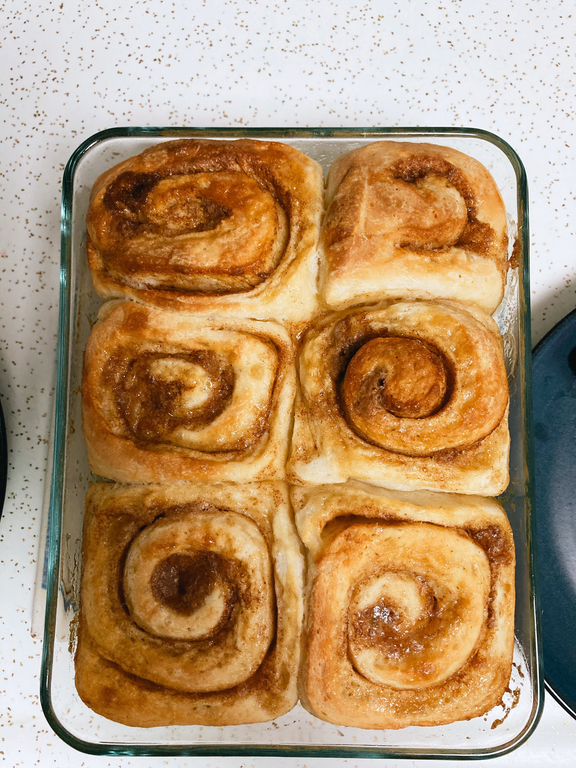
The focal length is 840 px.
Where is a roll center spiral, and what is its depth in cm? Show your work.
Pixel: (395, 379)
Opposite edges: (344, 380), (446, 378)
Size in pixels = √((446 − 344)² + (380 − 378)²) = 102 px
Real size ≈ 4.0 cm
Depth = focal length × real size ÷ size in pixels = 840 × 4.0 ÷ 102 = 32.9 cm
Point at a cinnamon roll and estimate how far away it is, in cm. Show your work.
Pixel: (188, 604)
Opposite edges: (181, 723), (197, 484)
Size in pixels = √((197 − 181)² + (723 − 484)²) = 240 px
Real size ≈ 9.6 cm
Depth = focal length × real size ÷ size in pixels = 840 × 9.6 ÷ 240 = 33.6 cm
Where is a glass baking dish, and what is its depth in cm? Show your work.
Pixel: (78, 482)
Opposite edges: (266, 132), (290, 754)
Size in pixels = √((290 − 266)² + (754 − 132)²) = 622 px
Real size ≈ 27.1 cm
Depth = focal length × real size ÷ size in pixels = 840 × 27.1 ÷ 622 = 36.6 cm
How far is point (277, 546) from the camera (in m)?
0.342
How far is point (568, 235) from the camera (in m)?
0.430
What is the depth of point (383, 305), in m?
0.348
